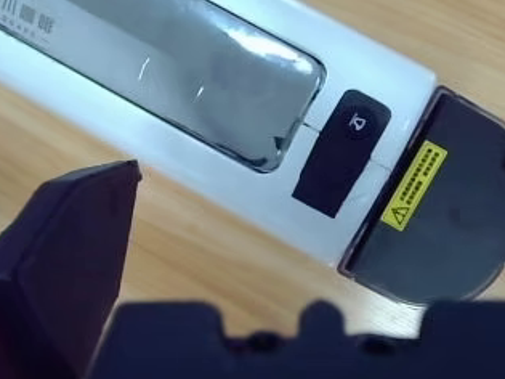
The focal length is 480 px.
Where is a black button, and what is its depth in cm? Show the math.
Pixel: (350, 134)
Endpoints: (312, 206), (369, 98)
Span in the image = √((369 - 312)² + (206 - 98)²) = 122 px
Real span ≈ 4.8 cm
Depth = focal length × real span / span in the image = 480 × 4.8 / 122 = 18.9 cm
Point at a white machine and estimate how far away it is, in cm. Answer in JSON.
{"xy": [258, 101], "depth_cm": 18.6}
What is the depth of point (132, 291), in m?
0.416
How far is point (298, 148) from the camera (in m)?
0.187
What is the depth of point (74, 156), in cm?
41.8
